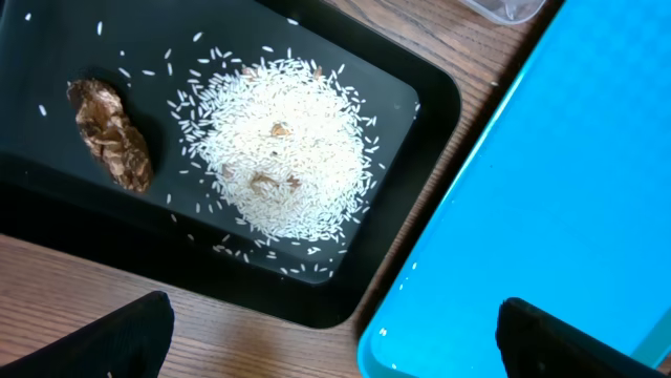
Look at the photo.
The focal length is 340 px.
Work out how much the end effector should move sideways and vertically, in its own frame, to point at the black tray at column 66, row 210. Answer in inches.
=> left 6.8 inches and down 1.4 inches
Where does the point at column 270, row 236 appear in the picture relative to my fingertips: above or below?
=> above
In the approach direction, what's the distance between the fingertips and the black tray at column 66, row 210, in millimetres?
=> 118 millimetres
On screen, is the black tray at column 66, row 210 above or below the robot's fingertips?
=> above
